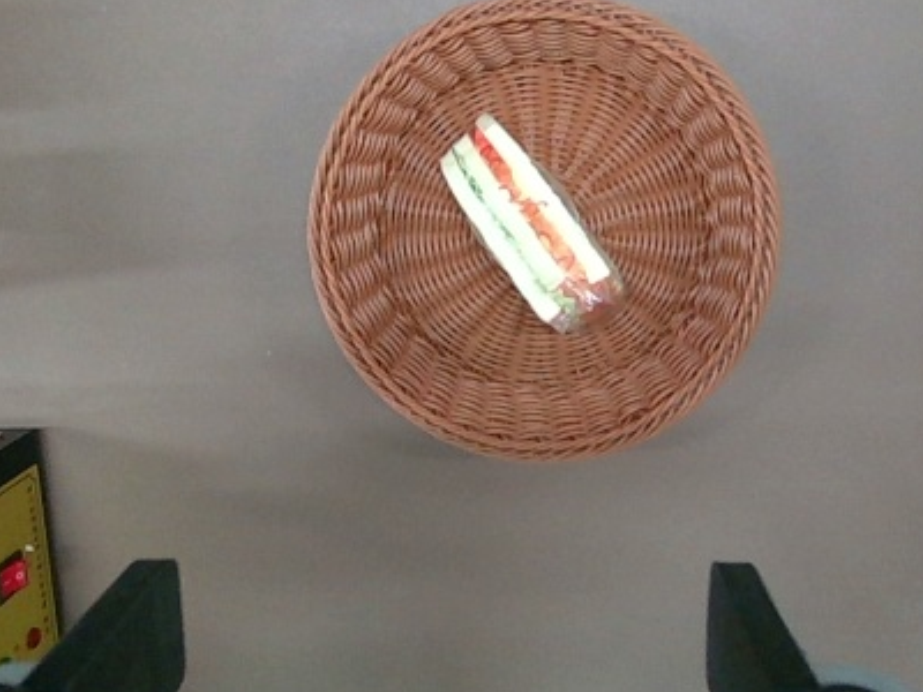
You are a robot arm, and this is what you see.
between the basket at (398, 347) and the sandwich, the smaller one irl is the sandwich.
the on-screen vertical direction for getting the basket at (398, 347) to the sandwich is up
